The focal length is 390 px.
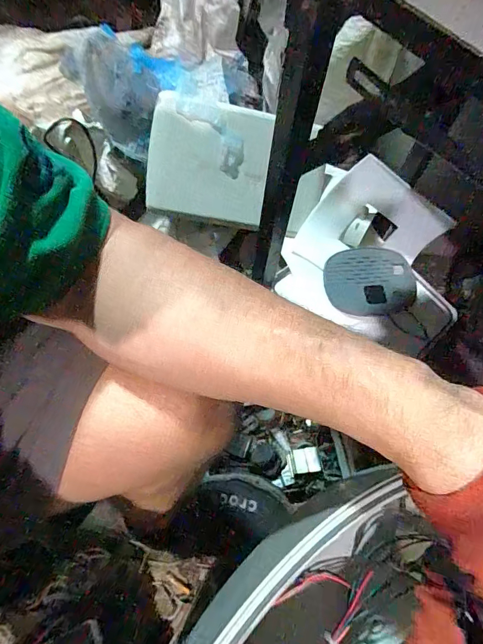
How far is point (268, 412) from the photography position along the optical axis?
73.0 cm

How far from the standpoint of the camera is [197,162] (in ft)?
2.45

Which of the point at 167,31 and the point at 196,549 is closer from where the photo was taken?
the point at 196,549

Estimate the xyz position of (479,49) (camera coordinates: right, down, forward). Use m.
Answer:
(0.128, -0.147, 0.210)

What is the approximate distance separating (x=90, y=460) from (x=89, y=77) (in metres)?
0.65

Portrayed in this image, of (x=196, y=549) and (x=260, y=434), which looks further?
(x=260, y=434)

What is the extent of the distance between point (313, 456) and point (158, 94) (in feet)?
2.29

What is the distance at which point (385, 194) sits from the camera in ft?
2.43

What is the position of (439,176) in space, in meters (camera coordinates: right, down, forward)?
(0.340, -0.250, 0.668)

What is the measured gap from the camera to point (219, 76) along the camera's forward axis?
0.74 meters

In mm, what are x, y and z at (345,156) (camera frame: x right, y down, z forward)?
(137, -218, 512)

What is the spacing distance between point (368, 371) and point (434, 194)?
2.073ft

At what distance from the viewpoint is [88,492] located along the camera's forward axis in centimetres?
32.2

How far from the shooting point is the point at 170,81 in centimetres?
70.4

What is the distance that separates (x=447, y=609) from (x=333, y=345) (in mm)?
172

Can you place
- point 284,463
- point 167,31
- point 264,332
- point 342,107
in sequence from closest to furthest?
1. point 264,332
2. point 342,107
3. point 284,463
4. point 167,31

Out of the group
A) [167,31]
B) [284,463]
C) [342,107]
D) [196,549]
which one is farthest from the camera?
[167,31]

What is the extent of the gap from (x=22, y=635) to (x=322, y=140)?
0.87 meters

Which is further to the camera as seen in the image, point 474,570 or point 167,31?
point 167,31

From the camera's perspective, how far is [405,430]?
0.20 metres

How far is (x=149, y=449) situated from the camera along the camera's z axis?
0.29 metres

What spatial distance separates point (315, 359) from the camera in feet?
0.72

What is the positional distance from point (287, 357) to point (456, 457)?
9.8 cm
